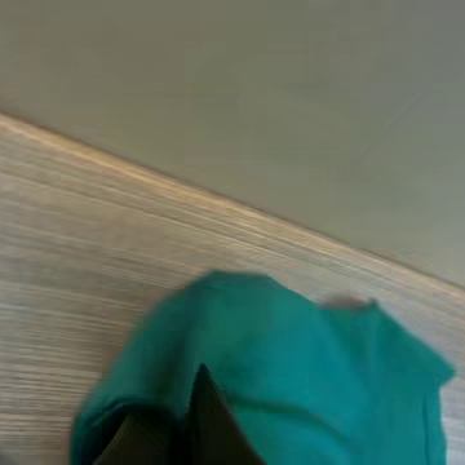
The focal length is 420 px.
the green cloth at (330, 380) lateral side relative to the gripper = right
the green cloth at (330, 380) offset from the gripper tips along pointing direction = 0.183 meters
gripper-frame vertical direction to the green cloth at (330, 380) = down
